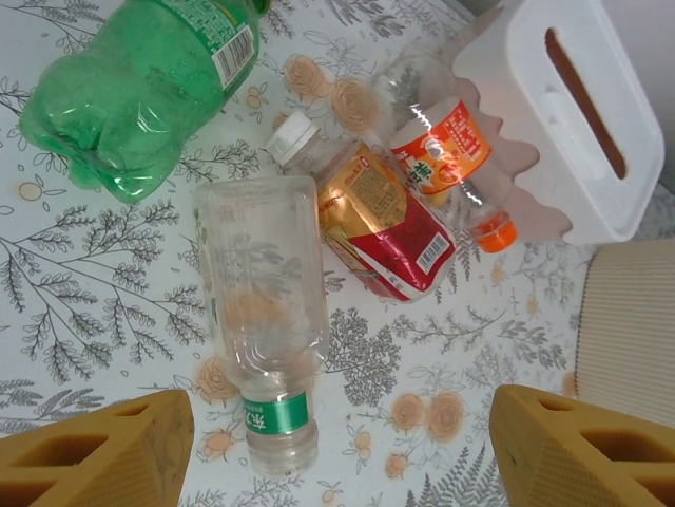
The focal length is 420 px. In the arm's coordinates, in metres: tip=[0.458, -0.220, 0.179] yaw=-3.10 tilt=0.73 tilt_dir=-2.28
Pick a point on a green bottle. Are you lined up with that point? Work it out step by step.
Green bottle: at (137, 95)
Going straight down, the gripper lands at: (189, 334)
Offset right in the image ≈ -0.035 m
Offset up in the image ≈ 0.107 m
Image right, in the arm's axes = (cos(yaw), sin(yaw)) = (cos(-3.10), sin(-3.10)) = (-0.999, -0.042)
Image up, in the arm's axes = (-sin(yaw), cos(yaw)) = (0.042, -0.999)
Move = offset right × image right + offset up × image up = -0.035 × (-0.999, -0.042) + 0.107 × (0.042, -0.999) = (0.039, -0.105) m
Target = tip + move = (0.458, -0.220) + (0.039, -0.105) = (0.497, -0.325) m
Distance to move = √(0.039² + (-0.105)²) = 0.112 m
Lined up (within 0.02 m)? 0.112 ≥ 0.02, so no
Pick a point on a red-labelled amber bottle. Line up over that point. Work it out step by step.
Red-labelled amber bottle: at (385, 222)
Going straight down, the gripper lands at: (189, 334)
Offset right in the image ≈ 0.095 m
Offset up in the image ≈ 0.062 m
Image right, in the arm's axes = (cos(yaw), sin(yaw)) = (cos(-3.10), sin(-3.10)) = (-0.999, -0.042)
Image up, in the arm's axes = (-sin(yaw), cos(yaw)) = (0.042, -0.999)
Move = offset right × image right + offset up × image up = 0.095 × (-0.999, -0.042) + 0.062 × (0.042, -0.999) = (-0.092, -0.066) m
Target = tip + move = (0.458, -0.220) + (-0.092, -0.066) = (0.366, -0.286) m
Distance to move = √((-0.092)² + (-0.066)²) = 0.113 m
Lined up before moving (within 0.02 m)? 0.113 ≥ 0.02, so no
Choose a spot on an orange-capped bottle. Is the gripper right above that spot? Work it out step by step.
Orange-capped bottle: at (452, 160)
Going straight down, the gripper lands at: (189, 334)
Offset right in the image ≈ 0.153 m
Offset up in the image ≈ 0.106 m
Image right, in the arm's axes = (cos(yaw), sin(yaw)) = (cos(-3.10), sin(-3.10)) = (-0.999, -0.042)
Image up, in the arm's axes = (-sin(yaw), cos(yaw)) = (0.042, -0.999)
Move = offset right × image right + offset up × image up = 0.153 × (-0.999, -0.042) + 0.106 × (0.042, -0.999) = (-0.148, -0.112) m
Target = tip + move = (0.458, -0.220) + (-0.148, -0.112) = (0.310, -0.332) m
Distance to move = √((-0.148)² + (-0.112)²) = 0.186 m
Lined up (within 0.02 m)? 0.186 ≥ 0.02, so no
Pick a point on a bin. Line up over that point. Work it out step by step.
Bin: at (628, 327)
Going straight down, the gripper lands at: (189, 334)
Offset right in the image ≈ 0.390 m
Offset up in the image ≈ -0.020 m
Image right, in the arm's axes = (cos(yaw), sin(yaw)) = (cos(-3.10), sin(-3.10)) = (-0.999, -0.042)
Image up, in the arm's axes = (-sin(yaw), cos(yaw)) = (0.042, -0.999)
Move = offset right × image right + offset up × image up = 0.390 × (-0.999, -0.042) + (-0.020) × (0.042, -0.999) = (-0.390, 0.004) m
Target = tip + move = (0.458, -0.220) + (-0.390, 0.004) = (0.068, -0.216) m
Distance to move = √((-0.390)² + 0.004²) = 0.390 m
Lined up before moving (within 0.02 m)? 0.390 ≥ 0.02, so no
